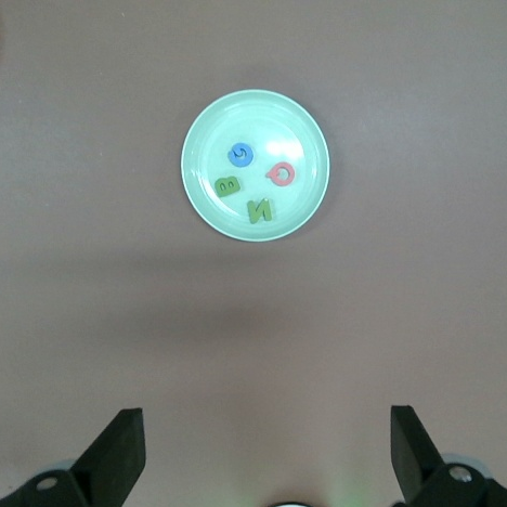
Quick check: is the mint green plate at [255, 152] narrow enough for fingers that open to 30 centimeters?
Yes
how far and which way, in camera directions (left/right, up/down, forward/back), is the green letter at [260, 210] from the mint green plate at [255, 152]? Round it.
1 centimeter right, 8 centimeters down and 1 centimeter forward
